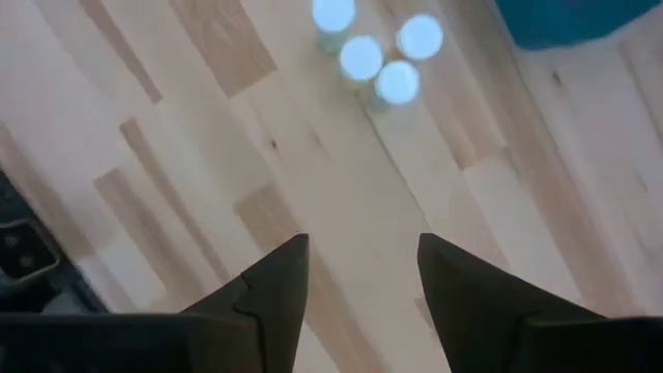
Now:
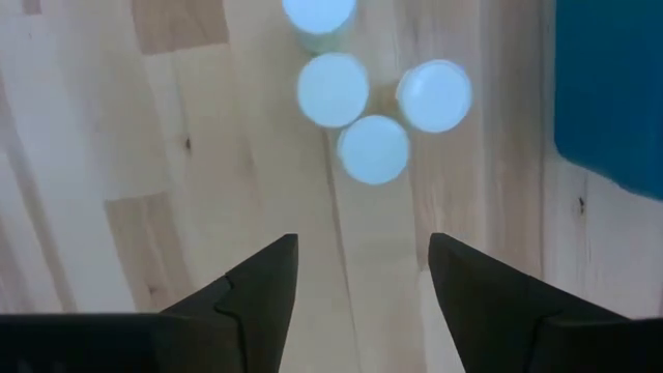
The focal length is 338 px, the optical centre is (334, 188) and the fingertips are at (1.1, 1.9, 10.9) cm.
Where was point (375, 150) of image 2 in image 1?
[398, 81]
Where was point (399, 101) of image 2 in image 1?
[400, 48]
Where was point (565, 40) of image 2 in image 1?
out of view
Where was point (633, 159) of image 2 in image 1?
[560, 23]
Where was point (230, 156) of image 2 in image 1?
[303, 141]
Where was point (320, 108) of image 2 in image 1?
[358, 69]
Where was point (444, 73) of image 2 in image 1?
[418, 21]
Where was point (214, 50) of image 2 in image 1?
[271, 77]
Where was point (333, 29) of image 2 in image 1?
[347, 24]
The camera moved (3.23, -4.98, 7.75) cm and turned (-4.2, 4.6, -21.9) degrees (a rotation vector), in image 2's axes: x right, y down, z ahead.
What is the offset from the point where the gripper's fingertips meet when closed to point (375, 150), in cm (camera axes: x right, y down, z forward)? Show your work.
Same point in image 1: (398, 81)
Lens distortion: small
Corrected for the turn = (398, 81) rotated by (4.2, -4.6, 21.9) degrees = (412, 83)
Disparity in y = 83 − 150 = -67 px
Pixels from centre = 83 − 188 = -105 px
Depth = (focal length × move down − pixels from centre × move ahead) ÷ disparity = (338 × (-4.98) − (-105) × 7.75) ÷ (-67) = (-1683.24 − (-813.75)) ÷ (-67) = -869.49 ÷ (-67) = 13.0 cm
Right of the camera = (x − centre x) × depth ÷ focal length = (375 − 334) × 13.0 ÷ 338 = 1.6 cm
Down from the camera = (y − centre y) × depth ÷ focal length = (150 − 188) × 13.0 ÷ 338 = -1.5 cm
From the fingertips = (right, down, depth) − fingertips = (1.6, -1.5, 13.0) − (1.1, 1.9, 10.9) = (0.5, -3.4, 2.1) cm
Between the fingers? no
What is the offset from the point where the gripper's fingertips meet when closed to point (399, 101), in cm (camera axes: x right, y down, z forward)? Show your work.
Same point in image 1: (400, 48)
Lens distortion: small
Corrected for the turn = (400, 48) rotated by (4.2, -4.6, 21.9) degrees = (427, 52)
Disparity in y = 52 − 101 = -49 px
Pixels from centre = 52 − 188 = -136 px
Depth = (focal length × move down − pixels from centre × move ahead) ÷ disparity = (338 × (-4.98) − (-136) × 7.75) ÷ (-49) = (-1683.24 − (-1054)) ÷ (-49) = -629.24 ÷ (-49) = 12.8 cm
Right of the camera = (x − centre x) × depth ÷ focal length = (399 − 334) × 12.8 ÷ 338 = 2.5 cm
Down from the camera = (y − centre y) × depth ÷ focal length = (101 − 188) × 12.8 ÷ 338 = -3.3 cm
From the fingertips = (right, down, depth) − fingertips = (2.5, -3.3, 12.8) − (1.1, 1.9, 10.9) = (1.4, -5.2, 1.9) cm
Between the fingers? no
